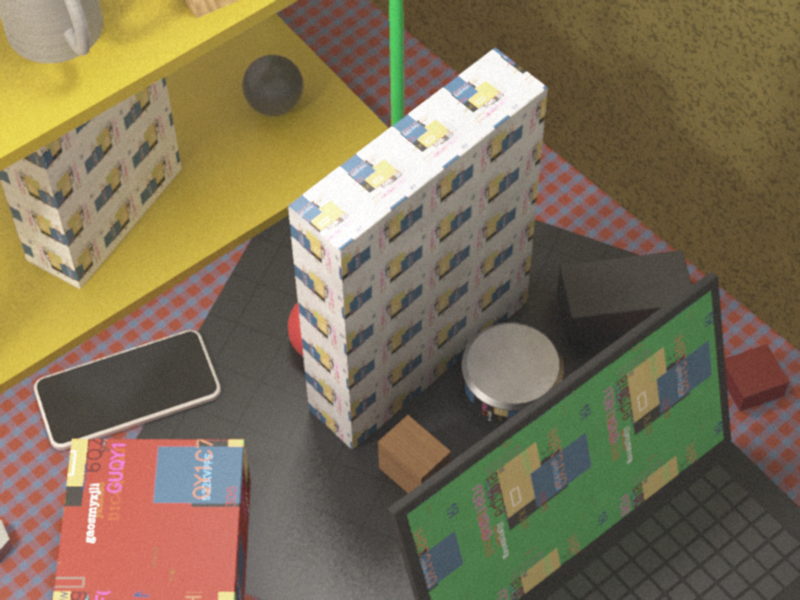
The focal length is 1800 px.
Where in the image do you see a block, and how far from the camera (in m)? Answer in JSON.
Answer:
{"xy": [755, 377], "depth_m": 1.500}

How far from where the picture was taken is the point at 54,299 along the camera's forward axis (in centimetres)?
155.9

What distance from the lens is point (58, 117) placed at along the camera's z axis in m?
1.330

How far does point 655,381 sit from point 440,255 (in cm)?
19.0

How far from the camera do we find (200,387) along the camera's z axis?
4.976 feet

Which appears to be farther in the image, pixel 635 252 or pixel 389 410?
pixel 635 252

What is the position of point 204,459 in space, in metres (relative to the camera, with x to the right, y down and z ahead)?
(-0.153, 0.125, 1.405)

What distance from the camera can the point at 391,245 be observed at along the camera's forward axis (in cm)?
129.9

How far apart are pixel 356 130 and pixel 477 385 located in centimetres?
30.4

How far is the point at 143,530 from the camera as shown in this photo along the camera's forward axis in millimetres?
1373

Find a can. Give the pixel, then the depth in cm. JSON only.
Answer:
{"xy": [509, 369], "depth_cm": 149.3}

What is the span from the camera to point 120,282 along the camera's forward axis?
1.568 m

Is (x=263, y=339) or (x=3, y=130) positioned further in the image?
(x=263, y=339)

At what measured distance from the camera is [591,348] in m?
1.544

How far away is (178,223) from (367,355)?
0.965ft

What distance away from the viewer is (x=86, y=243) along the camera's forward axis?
153.6 cm

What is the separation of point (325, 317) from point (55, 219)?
276 mm

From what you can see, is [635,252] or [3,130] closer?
[3,130]

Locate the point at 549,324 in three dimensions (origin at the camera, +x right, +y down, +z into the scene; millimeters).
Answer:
(130, 21, 1558)
